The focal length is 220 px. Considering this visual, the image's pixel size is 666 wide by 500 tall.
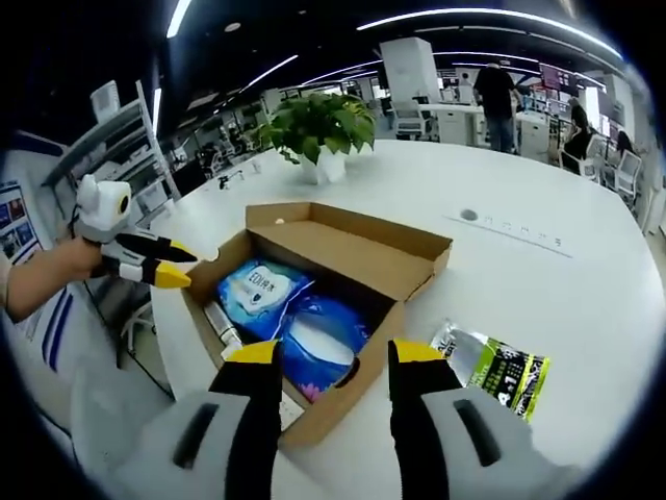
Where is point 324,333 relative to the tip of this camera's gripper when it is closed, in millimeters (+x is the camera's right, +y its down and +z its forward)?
(-22, 38, 95)

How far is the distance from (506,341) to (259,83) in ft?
23.603

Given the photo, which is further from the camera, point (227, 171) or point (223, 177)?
point (227, 171)

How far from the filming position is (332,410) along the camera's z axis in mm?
145

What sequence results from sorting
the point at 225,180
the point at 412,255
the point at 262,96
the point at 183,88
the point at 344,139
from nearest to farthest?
the point at 412,255
the point at 344,139
the point at 225,180
the point at 183,88
the point at 262,96

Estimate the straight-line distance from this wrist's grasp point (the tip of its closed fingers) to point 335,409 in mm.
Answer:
87

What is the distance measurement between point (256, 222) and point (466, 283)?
1.177ft

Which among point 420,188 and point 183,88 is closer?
point 420,188

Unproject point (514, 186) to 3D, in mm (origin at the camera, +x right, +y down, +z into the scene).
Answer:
(494, -163, 431)

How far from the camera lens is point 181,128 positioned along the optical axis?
14.735ft

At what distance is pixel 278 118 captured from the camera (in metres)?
0.538

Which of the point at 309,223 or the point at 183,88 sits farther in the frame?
the point at 183,88

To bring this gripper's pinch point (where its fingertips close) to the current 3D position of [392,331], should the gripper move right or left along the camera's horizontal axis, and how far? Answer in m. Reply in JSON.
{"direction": "right", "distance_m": 0.041}

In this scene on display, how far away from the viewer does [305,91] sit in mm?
5407

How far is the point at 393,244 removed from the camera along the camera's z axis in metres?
0.340

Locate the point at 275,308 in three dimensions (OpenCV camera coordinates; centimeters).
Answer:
(-7.2, 7.7, 25.5)

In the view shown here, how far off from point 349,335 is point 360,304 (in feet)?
0.114

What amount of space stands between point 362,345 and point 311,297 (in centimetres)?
9.0

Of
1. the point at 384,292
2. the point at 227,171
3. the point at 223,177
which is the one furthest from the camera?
the point at 227,171

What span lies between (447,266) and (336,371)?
23.1 centimetres

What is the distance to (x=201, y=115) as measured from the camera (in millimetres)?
4658

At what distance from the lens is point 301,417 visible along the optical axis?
113 mm

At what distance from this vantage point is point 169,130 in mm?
4298

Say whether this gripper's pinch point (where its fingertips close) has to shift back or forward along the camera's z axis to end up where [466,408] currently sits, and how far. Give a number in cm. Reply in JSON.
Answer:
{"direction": "back", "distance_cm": 8.2}

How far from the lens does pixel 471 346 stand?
197mm

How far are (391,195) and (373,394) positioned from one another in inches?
17.66

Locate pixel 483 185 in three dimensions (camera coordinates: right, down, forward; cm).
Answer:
(39.6, -16.0, 46.6)
